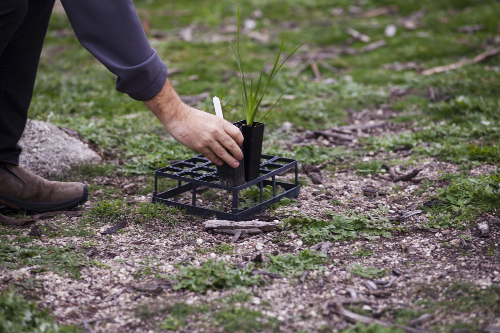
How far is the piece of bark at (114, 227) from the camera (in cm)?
317.8
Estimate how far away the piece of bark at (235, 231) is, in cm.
310.9
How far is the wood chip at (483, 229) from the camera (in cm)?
293.8
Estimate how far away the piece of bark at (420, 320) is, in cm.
218.9
